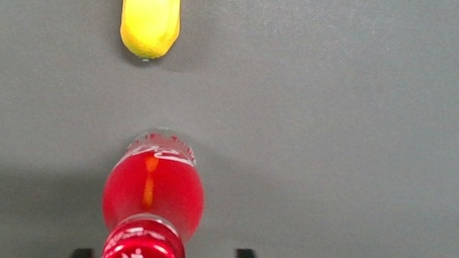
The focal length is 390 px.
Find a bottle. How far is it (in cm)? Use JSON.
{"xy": [153, 193], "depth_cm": 16.2}
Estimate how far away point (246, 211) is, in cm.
31.1
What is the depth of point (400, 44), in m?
0.30
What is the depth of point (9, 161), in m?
0.30
